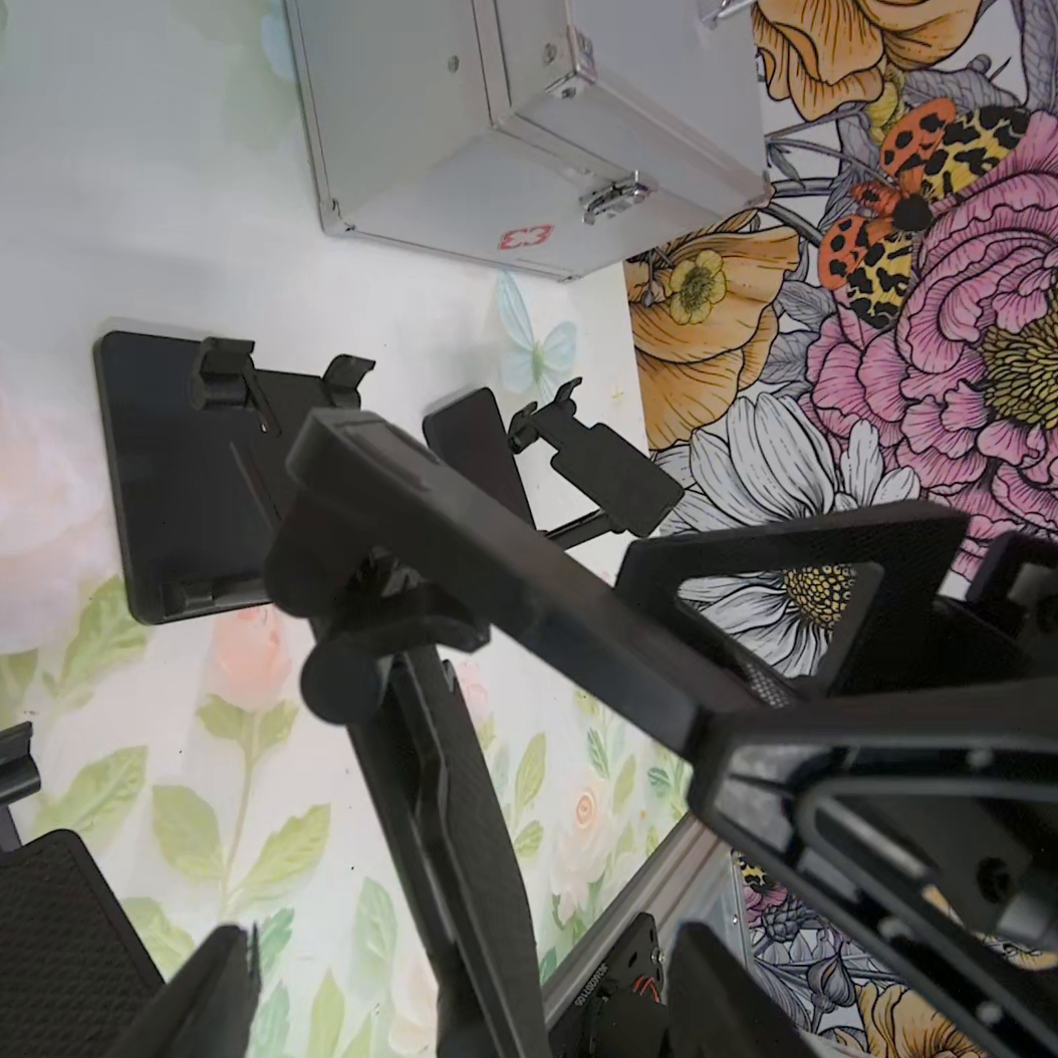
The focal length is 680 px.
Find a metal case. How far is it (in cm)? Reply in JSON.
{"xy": [538, 136], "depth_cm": 31.0}
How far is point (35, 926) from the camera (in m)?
0.175
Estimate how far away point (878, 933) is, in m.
0.095
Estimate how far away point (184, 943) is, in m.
0.297
